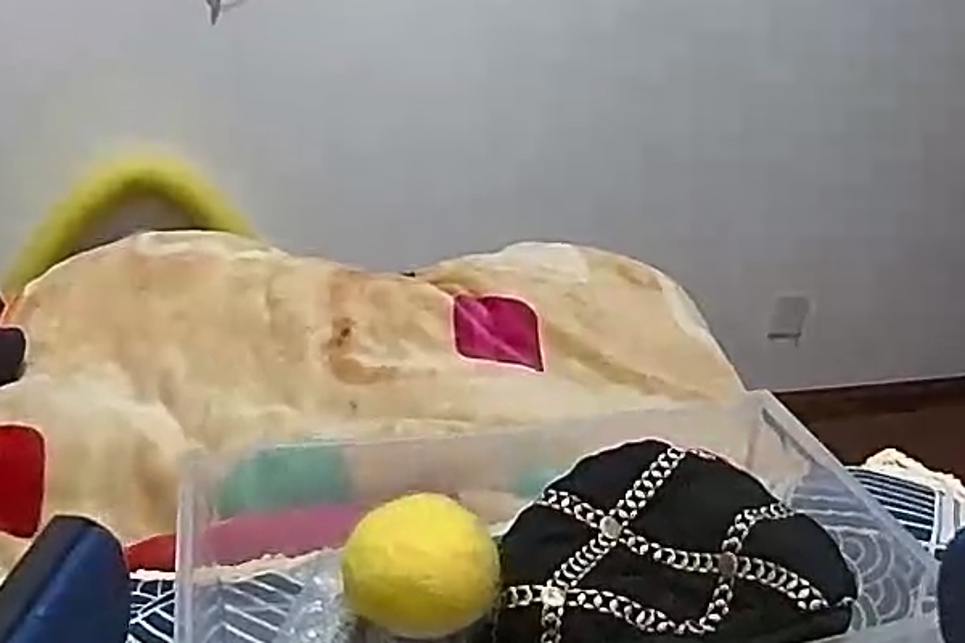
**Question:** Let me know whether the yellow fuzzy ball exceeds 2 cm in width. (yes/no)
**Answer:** yes

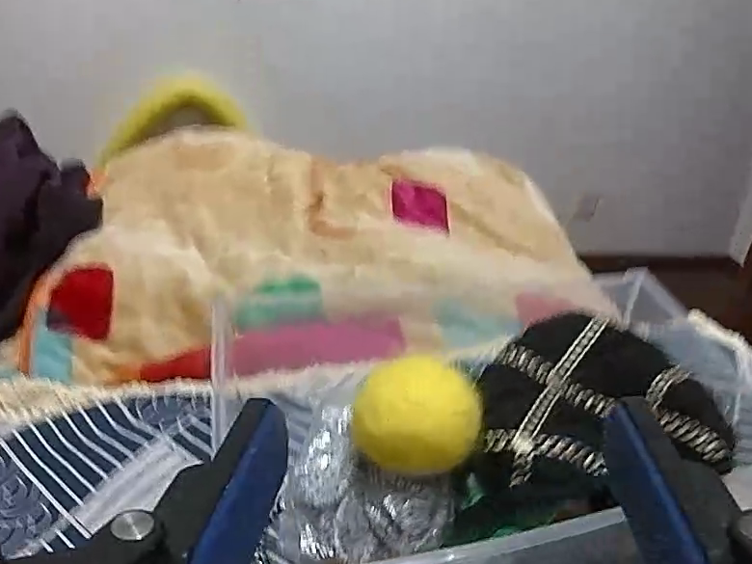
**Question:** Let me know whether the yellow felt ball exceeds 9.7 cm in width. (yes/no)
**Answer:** no

